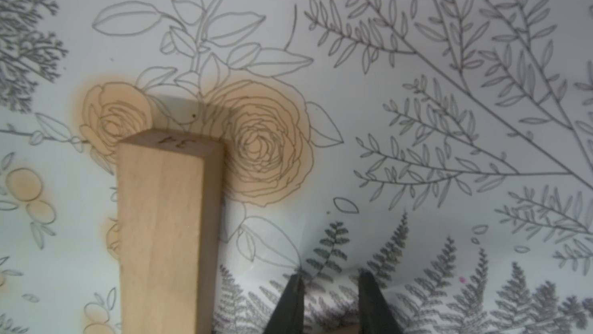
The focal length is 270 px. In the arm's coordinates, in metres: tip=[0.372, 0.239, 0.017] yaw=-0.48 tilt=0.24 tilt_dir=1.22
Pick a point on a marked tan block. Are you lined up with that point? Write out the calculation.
Marked tan block: at (169, 163)
Going straight down, the gripper lands at: (329, 280)
Gap right in the picture ≈ -0.043 m
Gap up in the picture ≈ 0.046 m
Picture right, in the arm's axes = (cos(yaw), sin(yaw)) = (cos(-0.48), sin(-0.48)) = (0.887, -0.462)
Picture up, in the arm's axes = (-sin(yaw), cos(yaw)) = (0.462, 0.887)
Move = gap right × picture right + gap up × picture up = -0.043 × (0.887, -0.462) + 0.046 × (0.462, 0.887) = (-0.017, 0.061) m
Target = tip + move = (0.372, 0.239) + (-0.017, 0.061) = (0.355, 0.300) m
Distance to move = √((-0.017)² + 0.061²) = 0.063 m
Lined up (within 0.02 m)? 0.063 ≥ 0.02, so no
